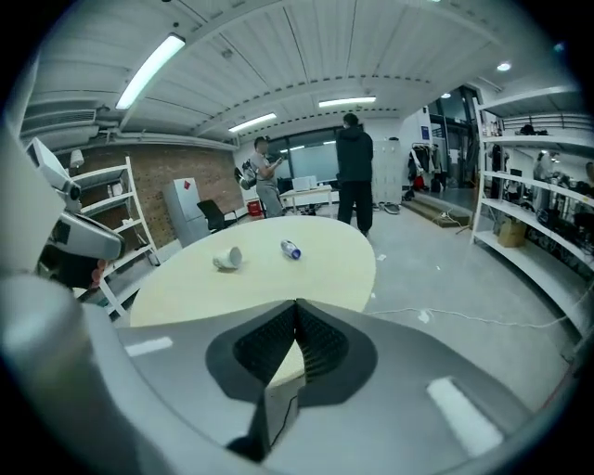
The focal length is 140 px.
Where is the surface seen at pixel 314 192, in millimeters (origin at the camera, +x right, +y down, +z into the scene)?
(285, -719, 2406)

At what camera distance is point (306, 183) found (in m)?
2.554

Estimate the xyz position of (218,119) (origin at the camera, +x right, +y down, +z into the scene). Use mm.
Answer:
(-1823, -2633, 2459)

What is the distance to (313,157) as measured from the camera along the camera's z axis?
450.6cm

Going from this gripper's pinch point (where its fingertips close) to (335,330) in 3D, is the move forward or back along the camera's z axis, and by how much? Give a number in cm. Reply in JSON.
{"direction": "back", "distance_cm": 3.8}

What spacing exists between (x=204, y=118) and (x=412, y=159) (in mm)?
5793

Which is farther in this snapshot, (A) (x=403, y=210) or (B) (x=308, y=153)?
(B) (x=308, y=153)

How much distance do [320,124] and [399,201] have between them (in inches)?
135.38

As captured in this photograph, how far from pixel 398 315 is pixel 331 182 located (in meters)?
4.579

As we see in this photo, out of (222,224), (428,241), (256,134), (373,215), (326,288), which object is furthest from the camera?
(256,134)

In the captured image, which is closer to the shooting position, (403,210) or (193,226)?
(193,226)

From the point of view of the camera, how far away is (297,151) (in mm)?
4538

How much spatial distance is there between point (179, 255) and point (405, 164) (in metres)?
5.538

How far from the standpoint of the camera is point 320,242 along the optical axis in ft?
1.771

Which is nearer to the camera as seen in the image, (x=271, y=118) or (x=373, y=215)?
(x=373, y=215)

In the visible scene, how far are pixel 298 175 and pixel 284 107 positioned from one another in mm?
2321

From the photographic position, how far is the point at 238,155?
4.624m

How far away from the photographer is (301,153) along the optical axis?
178.78 inches

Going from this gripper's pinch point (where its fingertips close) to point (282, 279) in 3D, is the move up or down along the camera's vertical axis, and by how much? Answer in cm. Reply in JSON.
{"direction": "down", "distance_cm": 7.3}

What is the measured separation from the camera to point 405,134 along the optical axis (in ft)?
10.622

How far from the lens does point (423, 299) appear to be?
0.871m

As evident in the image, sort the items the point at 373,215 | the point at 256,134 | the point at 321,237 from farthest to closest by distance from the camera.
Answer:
1. the point at 256,134
2. the point at 373,215
3. the point at 321,237

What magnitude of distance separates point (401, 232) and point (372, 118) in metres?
3.879

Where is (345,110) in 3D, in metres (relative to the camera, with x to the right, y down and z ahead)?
(1.408, -3.614, 3.257)

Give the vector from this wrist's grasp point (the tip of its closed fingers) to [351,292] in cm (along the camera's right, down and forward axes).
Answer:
(12.6, 7.9, 18.3)

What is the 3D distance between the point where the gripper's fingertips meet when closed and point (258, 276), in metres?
0.323

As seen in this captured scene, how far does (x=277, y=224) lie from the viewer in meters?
0.849
